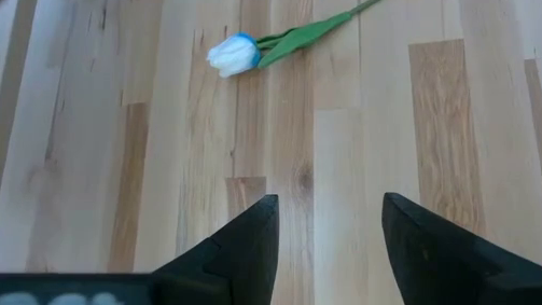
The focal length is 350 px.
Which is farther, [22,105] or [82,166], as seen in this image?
[22,105]

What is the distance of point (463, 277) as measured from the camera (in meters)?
0.060

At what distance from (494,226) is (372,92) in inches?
5.75

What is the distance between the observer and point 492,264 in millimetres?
59

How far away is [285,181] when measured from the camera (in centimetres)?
31.3

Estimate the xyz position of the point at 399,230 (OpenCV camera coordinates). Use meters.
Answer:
(0.033, 0.020, 0.088)

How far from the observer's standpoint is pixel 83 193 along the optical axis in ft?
1.254

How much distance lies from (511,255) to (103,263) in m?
0.370

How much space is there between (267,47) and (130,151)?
0.580 feet

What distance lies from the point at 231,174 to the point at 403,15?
0.217m

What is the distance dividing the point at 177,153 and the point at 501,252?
323 millimetres

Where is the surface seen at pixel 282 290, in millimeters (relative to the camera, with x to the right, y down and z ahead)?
(10, 115, 293)

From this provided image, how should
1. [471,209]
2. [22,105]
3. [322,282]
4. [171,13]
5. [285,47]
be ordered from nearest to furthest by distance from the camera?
1. [471,209]
2. [322,282]
3. [285,47]
4. [171,13]
5. [22,105]

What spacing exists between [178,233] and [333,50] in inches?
8.90

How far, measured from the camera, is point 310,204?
301 mm

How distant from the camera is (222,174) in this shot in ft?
1.099

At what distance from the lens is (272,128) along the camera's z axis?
32.8 centimetres

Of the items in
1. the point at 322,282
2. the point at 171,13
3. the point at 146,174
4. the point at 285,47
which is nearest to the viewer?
the point at 322,282

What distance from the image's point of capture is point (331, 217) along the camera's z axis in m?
0.293

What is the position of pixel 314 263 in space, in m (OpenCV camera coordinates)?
(0.036, 0.092, 0.289)

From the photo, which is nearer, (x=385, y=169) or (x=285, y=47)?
(x=385, y=169)

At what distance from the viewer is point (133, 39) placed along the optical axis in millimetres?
409
